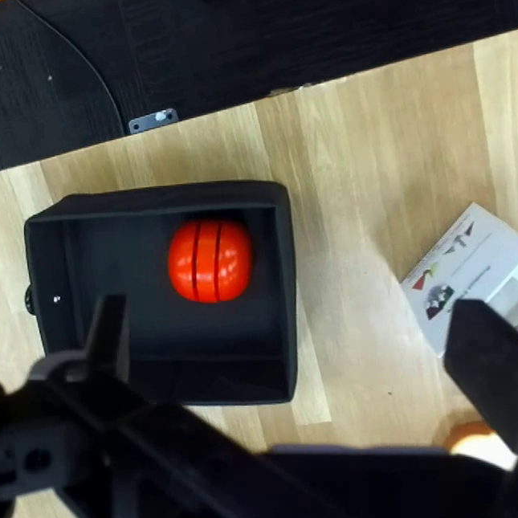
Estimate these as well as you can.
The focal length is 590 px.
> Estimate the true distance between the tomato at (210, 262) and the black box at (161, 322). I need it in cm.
approx 9.4cm
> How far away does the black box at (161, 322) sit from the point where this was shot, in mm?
I'd estimate 441mm.
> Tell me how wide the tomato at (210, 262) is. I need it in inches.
Roughly 2.1in.
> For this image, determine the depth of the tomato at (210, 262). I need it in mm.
That's 367mm.
